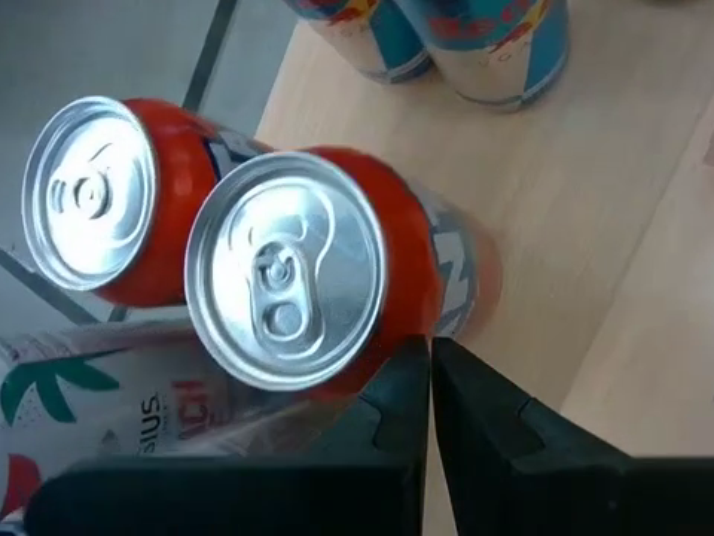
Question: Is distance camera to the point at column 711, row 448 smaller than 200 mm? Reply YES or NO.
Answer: NO.

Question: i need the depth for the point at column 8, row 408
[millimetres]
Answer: Approximately 123 mm.

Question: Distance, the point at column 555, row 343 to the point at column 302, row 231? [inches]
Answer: Approximately 5.3 in.

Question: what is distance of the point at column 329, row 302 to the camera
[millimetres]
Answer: Approximately 107 mm.

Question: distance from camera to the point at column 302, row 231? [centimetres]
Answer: Approximately 11.1 cm.

